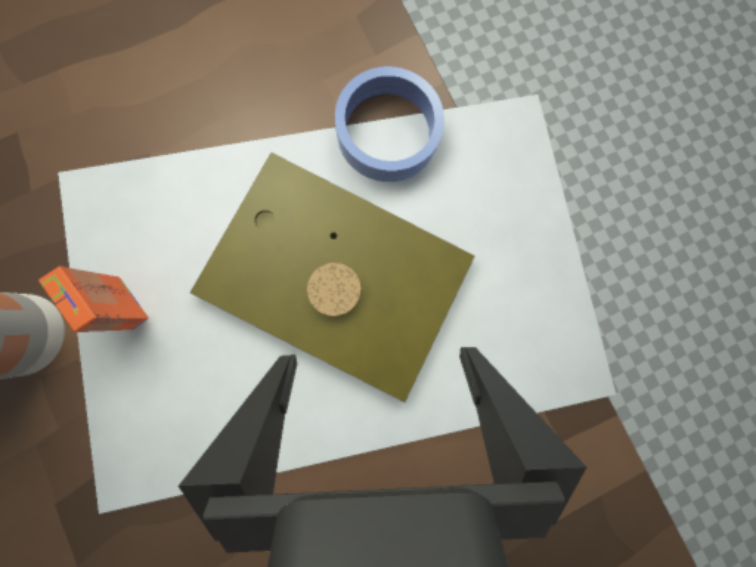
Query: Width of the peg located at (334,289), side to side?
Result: about 4 centimetres
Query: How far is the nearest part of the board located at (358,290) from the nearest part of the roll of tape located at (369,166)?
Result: about 2 centimetres
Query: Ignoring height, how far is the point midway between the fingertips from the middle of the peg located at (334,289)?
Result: about 5 centimetres
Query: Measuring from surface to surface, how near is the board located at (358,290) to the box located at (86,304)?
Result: about 4 centimetres
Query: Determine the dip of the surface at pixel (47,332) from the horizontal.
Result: about 89 degrees
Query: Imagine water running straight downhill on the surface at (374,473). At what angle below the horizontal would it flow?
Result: about 0 degrees
